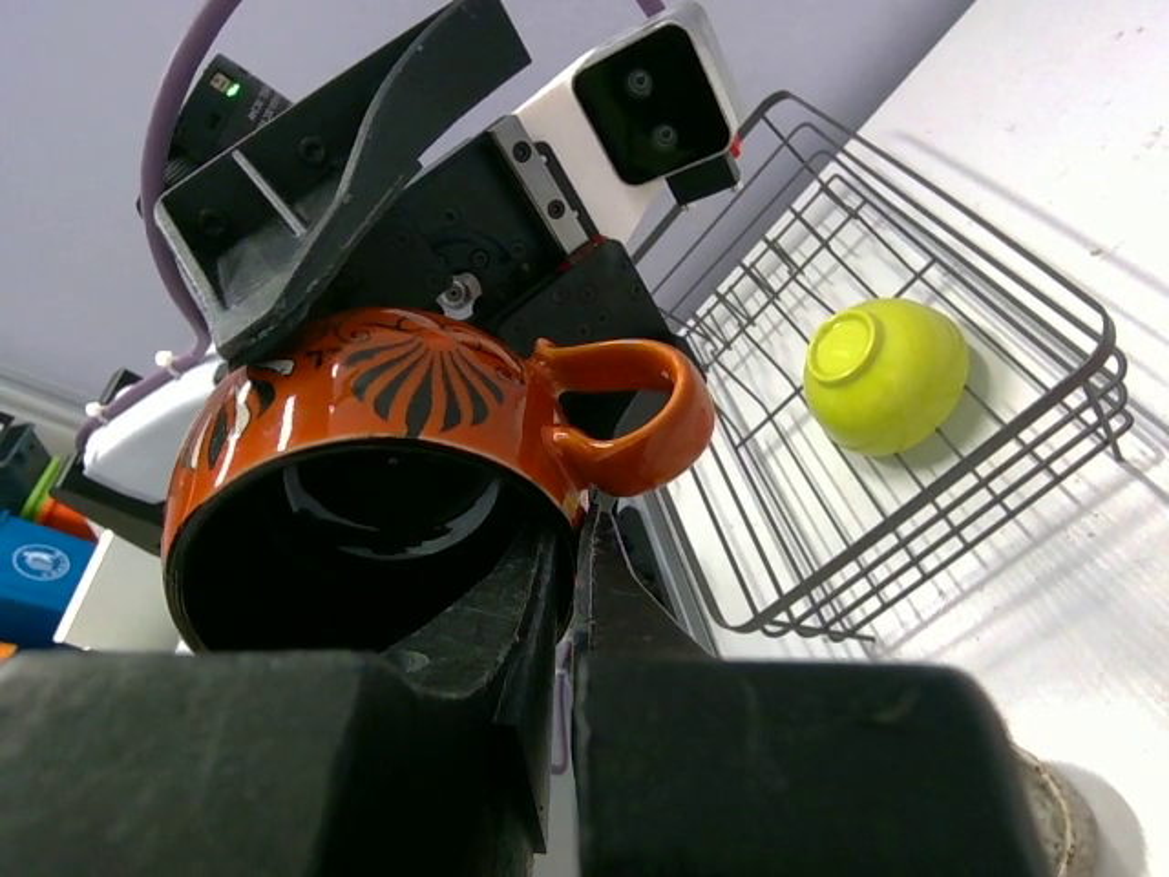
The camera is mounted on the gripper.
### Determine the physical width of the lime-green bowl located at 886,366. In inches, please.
3.8 inches

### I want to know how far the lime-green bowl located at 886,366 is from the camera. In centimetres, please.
44.8 centimetres

